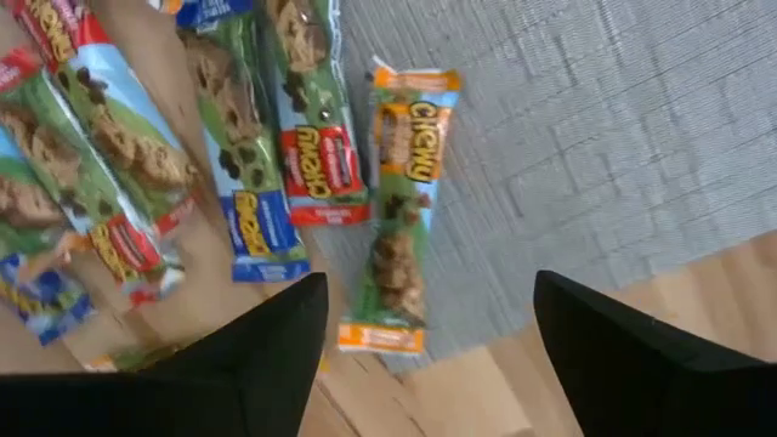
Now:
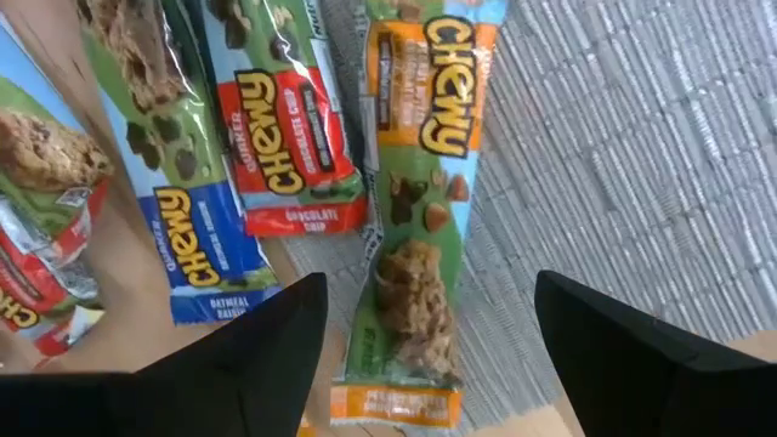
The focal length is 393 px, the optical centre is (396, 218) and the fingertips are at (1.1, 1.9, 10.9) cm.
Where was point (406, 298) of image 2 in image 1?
[391, 265]
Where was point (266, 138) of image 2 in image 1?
[311, 165]
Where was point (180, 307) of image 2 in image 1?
[238, 271]
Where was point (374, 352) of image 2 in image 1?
[370, 301]
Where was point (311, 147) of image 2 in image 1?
[338, 171]
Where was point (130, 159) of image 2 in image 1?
[218, 172]
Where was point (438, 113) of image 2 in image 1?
[415, 157]
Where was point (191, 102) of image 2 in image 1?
[263, 140]
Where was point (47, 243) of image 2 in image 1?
[150, 225]
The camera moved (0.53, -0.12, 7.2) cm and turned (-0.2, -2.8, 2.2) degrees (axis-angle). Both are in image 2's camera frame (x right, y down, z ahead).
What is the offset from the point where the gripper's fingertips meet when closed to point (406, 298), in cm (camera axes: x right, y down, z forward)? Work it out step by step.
Same point in image 1: (391, 265)
Lens distortion: small
Corrected for the turn = (391, 265) rotated by (0.2, 2.8, -2.2) degrees = (412, 263)
Shift in y = 263 - 298 = -35 px
Pixels from centre = 263 - 218 = 45 px
Depth = (focal length * move down - pixels from centre * move ahead) / shift = (393 * (-0.12) - 45 * 7.2) / (-35) = (-47.16 - 324) / (-35) = -371.16 / (-35) = 10.6 cm
Right of the camera = (x - centre x) * depth / focal length = (406 - 396) * 10.6 / 393 = 0.3 cm
Down from the camera = (y - centre y) * depth / focal length = (298 - 218) * 10.6 / 393 = 2.2 cm
From the fingertips = (right, down, depth) - fingertips = (0.3, 2.2, 10.6) - (1.1, 1.9, 10.9) = (-0.8, 0.3, -0.3) cm
Between the fingers? yes
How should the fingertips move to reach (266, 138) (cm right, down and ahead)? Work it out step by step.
Same point in image 1: (311, 165)
Lens distortion: small
Corrected for the turn = (311, 165) rotated by (0.2, 2.8, -2.2) degrees = (329, 167)
Shift in x = 329 - 266 = 63 px
Pixels from centre = 329 - 396 = -67 px
Depth = (focal length * move right - pixels from centre * move ahead) / shift = (393 * 0.53 - (-67) * 7.2) / 63 = (208.29 - (-482.4)) / 63 = 690.69 / 63 = 11.0 cm
Right of the camera = (x - centre x) * depth / focal length = (266 - 396) * 11.0 / 393 = -3.6 cm
Down from the camera = (y - centre y) * depth / focal length = (138 - 218) * 11.0 / 393 = -2.2 cm
From the fingertips = (right, down, depth) - fingertips = (-3.6, -2.2, 11.0) - (1.1, 1.9, 10.9) = (-4.7, -4.1, 0.1) cm
Between the fingers? no
